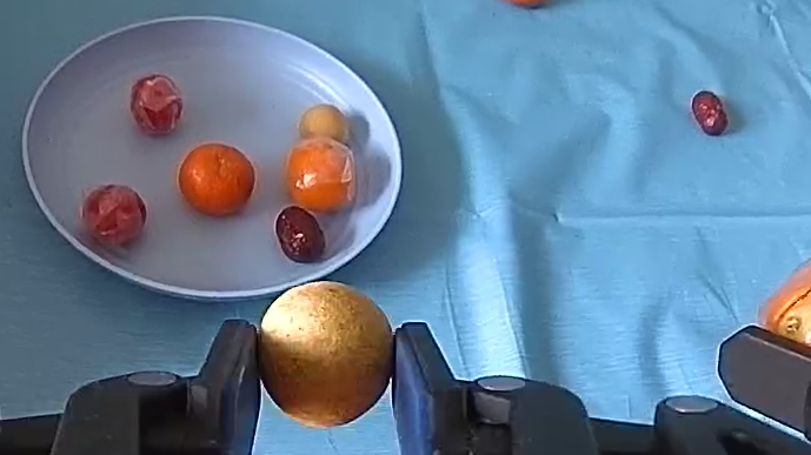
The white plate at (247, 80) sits 51 cm from the camera.
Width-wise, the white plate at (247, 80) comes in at 20 cm.
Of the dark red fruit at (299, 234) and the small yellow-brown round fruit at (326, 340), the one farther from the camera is the dark red fruit.
